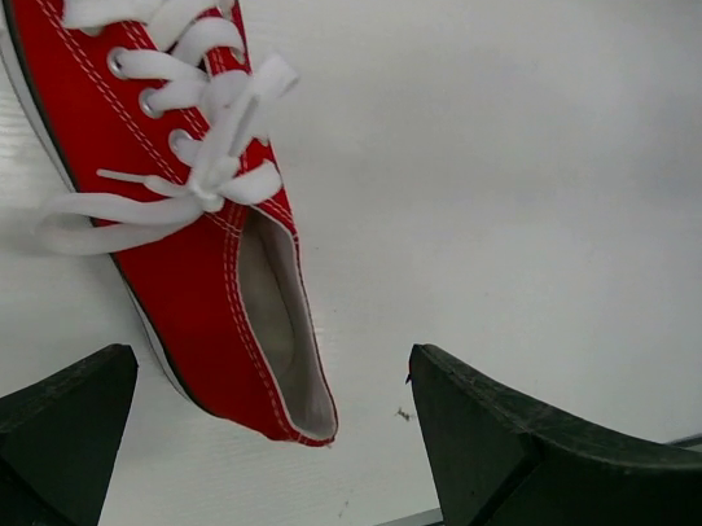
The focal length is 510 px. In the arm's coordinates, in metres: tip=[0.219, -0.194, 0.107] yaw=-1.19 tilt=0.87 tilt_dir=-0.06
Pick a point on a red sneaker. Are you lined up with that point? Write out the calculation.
Red sneaker: pixel (148, 113)
Spot straight below the gripper: (219, 327)
Offset right in the image ≈ -0.024 m
Offset up in the image ≈ 0.074 m
Image right, in the arm's axes = (cos(yaw), sin(yaw)) = (cos(-1.19), sin(-1.19)) = (0.372, -0.928)
Image up, in the arm's axes = (-sin(yaw), cos(yaw)) = (0.928, 0.372)
Move = offset right × image right + offset up × image up = -0.024 × (0.372, -0.928) + 0.074 × (0.928, 0.372) = (0.060, 0.050) m
Goal = tip + move = (0.219, -0.194) + (0.060, 0.050) = (0.279, -0.144) m
Distance to move = √(0.060² + 0.050²) = 0.078 m
Lined up (within 0.02 m)? 0.078 ≥ 0.02, so no
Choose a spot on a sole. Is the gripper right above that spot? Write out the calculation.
Sole: pixel (0, 33)
Spot straight below the gripper: (219, 327)
Offset right in the image ≈ -0.067 m
Offset up in the image ≈ 0.103 m
Image right, in the arm's axes = (cos(yaw), sin(yaw)) = (cos(-1.19), sin(-1.19)) = (0.372, -0.928)
Image up, in the arm's axes = (-sin(yaw), cos(yaw)) = (0.928, 0.372)
Move = offset right × image right + offset up × image up = -0.067 × (0.372, -0.928) + 0.103 × (0.928, 0.372) = (0.071, 0.100) m
Goal = tip + move = (0.219, -0.194) + (0.071, 0.100) = (0.290, -0.094) m
Distance to move = √(0.071² + 0.100²) = 0.123 m
Lined up (within 0.02 m)? 0.123 ≥ 0.02, so no
